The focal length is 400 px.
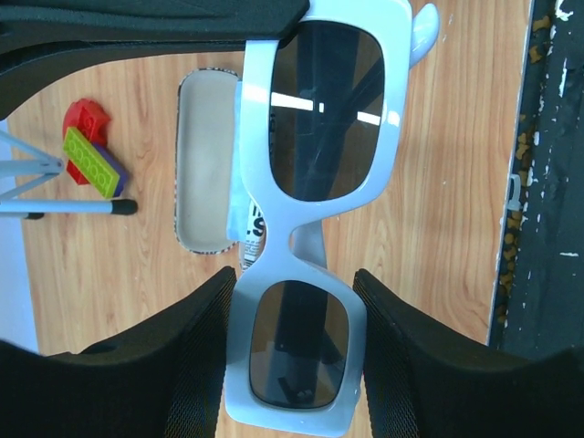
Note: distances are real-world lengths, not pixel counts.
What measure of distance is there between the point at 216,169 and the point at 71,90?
28.4 centimetres

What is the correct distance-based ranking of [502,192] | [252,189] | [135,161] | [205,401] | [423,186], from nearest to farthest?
[205,401], [252,189], [502,192], [423,186], [135,161]

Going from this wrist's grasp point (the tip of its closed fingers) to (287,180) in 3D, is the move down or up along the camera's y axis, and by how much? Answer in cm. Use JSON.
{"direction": "up", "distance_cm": 3.1}

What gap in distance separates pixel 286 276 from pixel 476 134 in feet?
0.626

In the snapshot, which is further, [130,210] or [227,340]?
[130,210]

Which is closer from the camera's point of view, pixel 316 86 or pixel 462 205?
pixel 316 86

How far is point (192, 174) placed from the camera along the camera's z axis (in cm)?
34.9

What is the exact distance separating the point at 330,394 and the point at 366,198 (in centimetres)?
5.9

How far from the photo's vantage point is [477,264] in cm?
26.2

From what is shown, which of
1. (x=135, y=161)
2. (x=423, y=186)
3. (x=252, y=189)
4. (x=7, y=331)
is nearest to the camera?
(x=252, y=189)

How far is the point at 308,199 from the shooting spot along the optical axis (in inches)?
4.52

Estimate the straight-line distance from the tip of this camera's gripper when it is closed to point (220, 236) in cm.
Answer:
22.7

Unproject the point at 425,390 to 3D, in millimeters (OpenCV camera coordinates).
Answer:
(21, 27, 62)

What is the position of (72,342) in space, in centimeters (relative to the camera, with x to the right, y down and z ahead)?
(-34.8, 19.6, 62.0)

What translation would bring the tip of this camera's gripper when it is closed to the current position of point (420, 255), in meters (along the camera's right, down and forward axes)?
(0.092, 0.006, 0.134)

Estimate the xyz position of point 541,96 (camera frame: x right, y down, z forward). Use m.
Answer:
(0.145, -0.071, 0.227)

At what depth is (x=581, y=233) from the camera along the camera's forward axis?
0.740ft

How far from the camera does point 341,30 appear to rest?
0.108 metres

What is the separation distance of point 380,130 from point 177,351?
0.252 feet

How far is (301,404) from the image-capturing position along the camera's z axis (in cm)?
11.8

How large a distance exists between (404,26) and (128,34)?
0.246ft

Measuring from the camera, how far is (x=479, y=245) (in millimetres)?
259

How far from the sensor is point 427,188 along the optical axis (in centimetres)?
27.2

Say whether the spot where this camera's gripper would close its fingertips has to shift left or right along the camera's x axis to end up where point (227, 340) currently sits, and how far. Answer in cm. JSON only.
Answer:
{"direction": "left", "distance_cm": 2.0}

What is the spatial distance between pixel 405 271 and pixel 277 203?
0.663 ft

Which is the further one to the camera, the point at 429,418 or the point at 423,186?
the point at 423,186

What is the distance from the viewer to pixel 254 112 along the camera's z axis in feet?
0.368
